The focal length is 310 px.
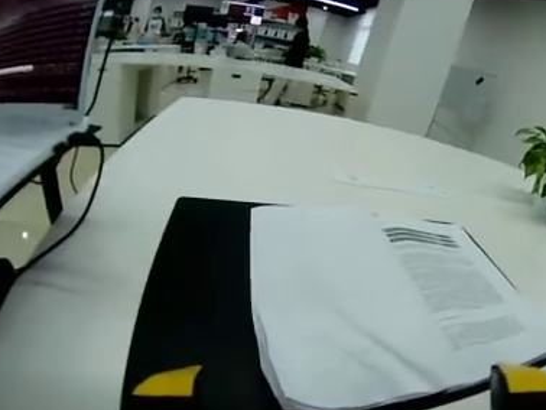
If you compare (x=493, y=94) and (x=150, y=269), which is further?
(x=493, y=94)

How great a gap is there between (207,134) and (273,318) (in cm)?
52.4

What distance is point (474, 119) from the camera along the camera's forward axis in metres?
2.70

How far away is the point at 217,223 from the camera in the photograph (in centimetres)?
39.1

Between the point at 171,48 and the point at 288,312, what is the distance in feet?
18.46

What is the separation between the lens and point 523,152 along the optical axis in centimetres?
210.5

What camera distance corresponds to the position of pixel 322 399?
7.62 inches

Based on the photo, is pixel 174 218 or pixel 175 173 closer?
pixel 174 218

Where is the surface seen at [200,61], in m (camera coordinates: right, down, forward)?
(-0.671, -1.193, 2.316)

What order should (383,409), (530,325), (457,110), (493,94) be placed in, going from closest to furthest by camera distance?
1. (383,409)
2. (530,325)
3. (493,94)
4. (457,110)

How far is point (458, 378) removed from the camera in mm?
200

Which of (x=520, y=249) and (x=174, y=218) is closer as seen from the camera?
(x=174, y=218)

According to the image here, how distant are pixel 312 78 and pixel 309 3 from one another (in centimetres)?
522.4

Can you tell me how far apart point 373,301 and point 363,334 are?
49 millimetres

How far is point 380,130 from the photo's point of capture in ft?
3.44

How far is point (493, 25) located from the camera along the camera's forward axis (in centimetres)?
249.0

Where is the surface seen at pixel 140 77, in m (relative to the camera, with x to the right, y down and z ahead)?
(-1.468, -1.337, 2.812)

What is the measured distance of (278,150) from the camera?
0.66m

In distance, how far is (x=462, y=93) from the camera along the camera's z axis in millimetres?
2861

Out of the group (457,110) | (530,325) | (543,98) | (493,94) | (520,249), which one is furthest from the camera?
(457,110)

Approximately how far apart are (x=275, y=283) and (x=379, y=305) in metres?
0.11

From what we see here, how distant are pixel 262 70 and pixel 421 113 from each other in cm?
168.2

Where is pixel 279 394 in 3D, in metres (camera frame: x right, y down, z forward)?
(-0.003, 0.141, 0.197)
